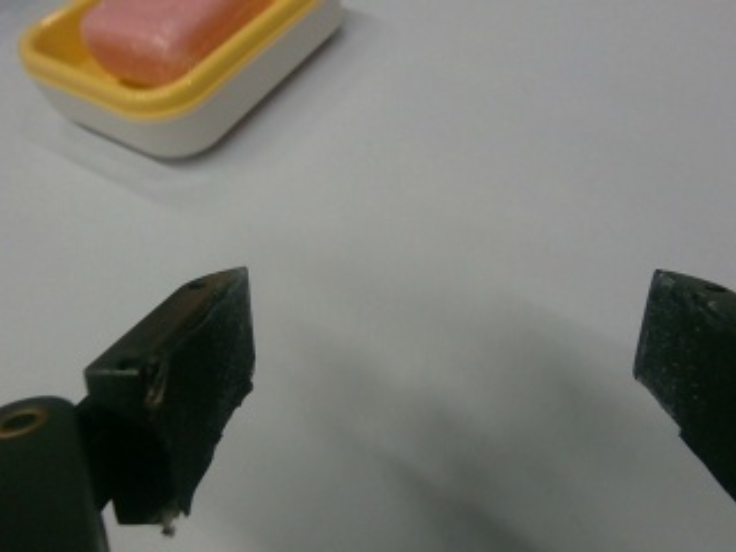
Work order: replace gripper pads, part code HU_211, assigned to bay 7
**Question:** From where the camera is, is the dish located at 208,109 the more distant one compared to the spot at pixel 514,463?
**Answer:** yes

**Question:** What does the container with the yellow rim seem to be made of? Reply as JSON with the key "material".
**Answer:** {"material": "plastic"}

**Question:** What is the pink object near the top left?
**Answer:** It looks like a bar of soap.

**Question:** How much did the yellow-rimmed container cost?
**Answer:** The photo can't show what it cost.

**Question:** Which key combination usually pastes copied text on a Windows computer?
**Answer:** Ctrl+V

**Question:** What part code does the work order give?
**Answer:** HU_211

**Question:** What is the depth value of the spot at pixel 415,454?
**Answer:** About 0.146 m.

